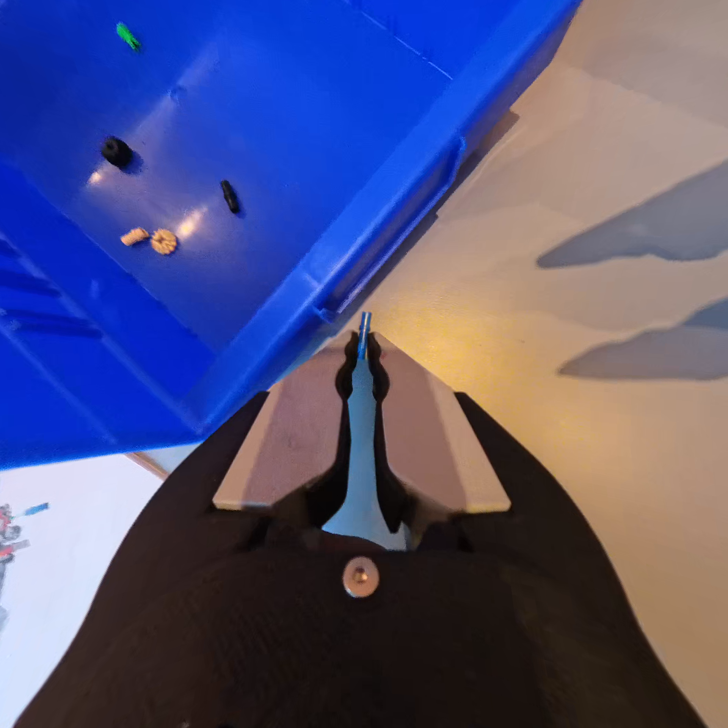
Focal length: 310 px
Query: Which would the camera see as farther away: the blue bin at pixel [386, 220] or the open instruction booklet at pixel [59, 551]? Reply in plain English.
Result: That would be the open instruction booklet.
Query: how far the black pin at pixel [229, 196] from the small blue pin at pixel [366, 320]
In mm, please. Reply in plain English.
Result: Looks like 96 mm.
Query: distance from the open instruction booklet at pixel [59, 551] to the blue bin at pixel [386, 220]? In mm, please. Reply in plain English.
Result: Approximately 234 mm.
